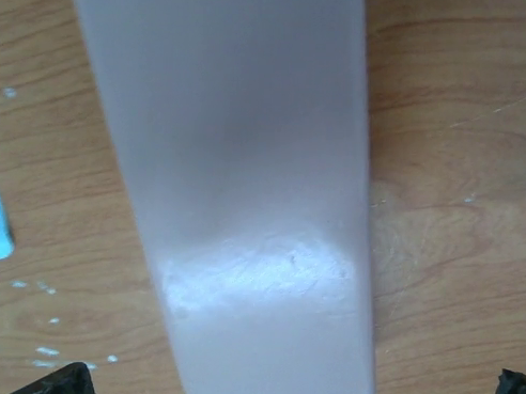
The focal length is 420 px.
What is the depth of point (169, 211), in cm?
11.8
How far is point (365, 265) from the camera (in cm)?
11.7
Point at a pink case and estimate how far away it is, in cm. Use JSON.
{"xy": [233, 87], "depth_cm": 10.1}
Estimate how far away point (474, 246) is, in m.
0.142
